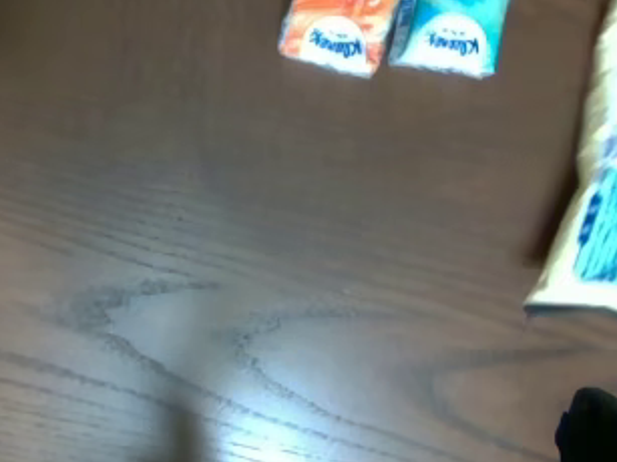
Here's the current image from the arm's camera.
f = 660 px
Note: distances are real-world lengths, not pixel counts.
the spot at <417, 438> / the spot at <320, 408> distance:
2.4 inches
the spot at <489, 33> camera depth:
13.2 inches
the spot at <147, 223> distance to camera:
14.8 inches
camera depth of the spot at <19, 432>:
15.6 inches
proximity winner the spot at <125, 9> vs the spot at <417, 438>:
The spot at <125, 9>
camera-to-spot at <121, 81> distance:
14.2 inches
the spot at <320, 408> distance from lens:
15.9 inches
